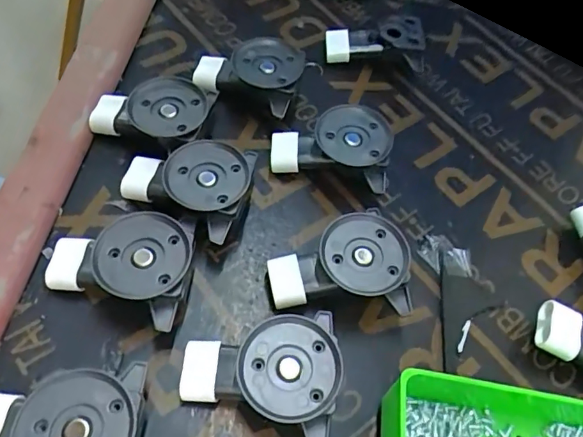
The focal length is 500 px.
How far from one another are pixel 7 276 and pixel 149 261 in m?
0.067

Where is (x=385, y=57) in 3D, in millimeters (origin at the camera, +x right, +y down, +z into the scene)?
(64, -110, 343)

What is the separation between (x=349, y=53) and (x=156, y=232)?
20.5 centimetres

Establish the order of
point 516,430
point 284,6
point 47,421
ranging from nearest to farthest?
point 47,421 < point 516,430 < point 284,6

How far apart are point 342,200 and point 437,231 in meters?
0.057

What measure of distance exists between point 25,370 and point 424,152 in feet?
0.820

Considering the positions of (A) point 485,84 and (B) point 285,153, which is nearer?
(B) point 285,153

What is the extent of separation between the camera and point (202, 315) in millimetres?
241

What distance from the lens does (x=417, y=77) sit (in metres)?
0.343

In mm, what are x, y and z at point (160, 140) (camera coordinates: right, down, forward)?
(-68, -41, 261)

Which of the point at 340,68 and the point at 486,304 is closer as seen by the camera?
the point at 486,304

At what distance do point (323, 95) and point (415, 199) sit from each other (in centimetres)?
9.9

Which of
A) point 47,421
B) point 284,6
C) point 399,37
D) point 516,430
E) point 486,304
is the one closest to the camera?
point 47,421

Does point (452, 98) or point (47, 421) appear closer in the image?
point (47, 421)

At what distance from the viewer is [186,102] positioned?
0.899 feet

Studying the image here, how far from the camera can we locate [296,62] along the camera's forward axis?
0.312 meters

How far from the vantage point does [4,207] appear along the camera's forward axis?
0.244m

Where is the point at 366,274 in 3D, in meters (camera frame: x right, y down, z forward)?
(0.035, 0.026, 0.235)

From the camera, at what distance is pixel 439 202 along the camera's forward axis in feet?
0.973

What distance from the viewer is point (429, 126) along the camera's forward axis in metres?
0.334

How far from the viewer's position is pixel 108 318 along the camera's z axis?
236mm

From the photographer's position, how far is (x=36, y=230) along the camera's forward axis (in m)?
0.244

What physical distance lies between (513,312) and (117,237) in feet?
0.670
